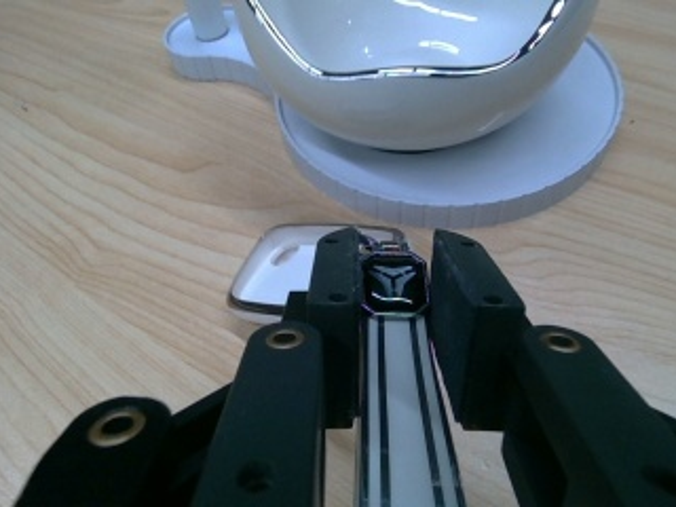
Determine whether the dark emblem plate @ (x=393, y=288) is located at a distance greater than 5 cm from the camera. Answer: Yes.
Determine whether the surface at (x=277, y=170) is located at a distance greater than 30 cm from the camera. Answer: No.
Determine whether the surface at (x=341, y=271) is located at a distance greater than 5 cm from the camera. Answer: Yes.
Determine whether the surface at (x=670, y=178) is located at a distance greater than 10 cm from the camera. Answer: Yes.
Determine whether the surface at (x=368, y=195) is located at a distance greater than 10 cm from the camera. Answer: Yes.
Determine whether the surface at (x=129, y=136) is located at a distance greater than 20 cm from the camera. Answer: Yes.
